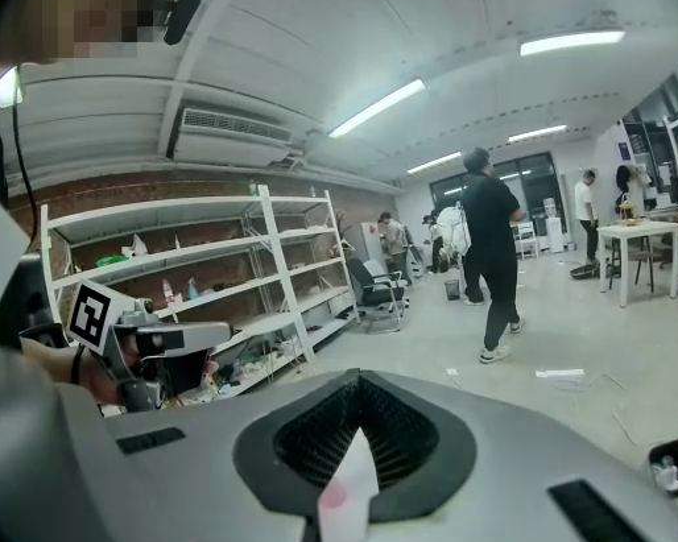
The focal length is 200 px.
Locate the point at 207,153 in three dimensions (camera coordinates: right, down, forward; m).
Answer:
(-1.511, -1.318, 1.906)

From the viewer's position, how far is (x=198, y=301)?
1.476 m

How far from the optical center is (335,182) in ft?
12.389

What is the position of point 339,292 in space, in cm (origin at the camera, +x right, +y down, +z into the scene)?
(0.7, 28.5, 269.3)

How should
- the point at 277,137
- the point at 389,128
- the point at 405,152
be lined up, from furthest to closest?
the point at 405,152
the point at 389,128
the point at 277,137

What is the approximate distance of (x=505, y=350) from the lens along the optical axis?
1.199 m

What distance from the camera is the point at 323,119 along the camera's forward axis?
2.327 metres

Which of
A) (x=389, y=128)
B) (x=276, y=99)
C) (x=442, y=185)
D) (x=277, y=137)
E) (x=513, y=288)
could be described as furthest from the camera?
(x=442, y=185)

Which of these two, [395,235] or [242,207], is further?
[395,235]

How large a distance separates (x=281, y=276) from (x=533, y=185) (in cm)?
589.7

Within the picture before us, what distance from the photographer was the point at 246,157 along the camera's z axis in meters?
2.255

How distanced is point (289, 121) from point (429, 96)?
189.1 centimetres

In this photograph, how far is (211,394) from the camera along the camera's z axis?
1466mm

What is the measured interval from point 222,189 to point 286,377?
93.23 inches

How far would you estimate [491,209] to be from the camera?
1.057 meters

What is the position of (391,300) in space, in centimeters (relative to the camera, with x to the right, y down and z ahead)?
(60.8, 34.1, 226.3)

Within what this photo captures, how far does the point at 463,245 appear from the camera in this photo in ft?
6.747

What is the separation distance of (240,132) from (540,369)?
132.13 inches

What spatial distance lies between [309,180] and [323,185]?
14.36 inches

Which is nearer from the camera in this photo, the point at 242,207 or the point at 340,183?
the point at 242,207

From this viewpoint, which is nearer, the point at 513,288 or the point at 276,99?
the point at 513,288

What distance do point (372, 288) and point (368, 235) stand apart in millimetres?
1166

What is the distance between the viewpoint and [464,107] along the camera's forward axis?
7.177ft
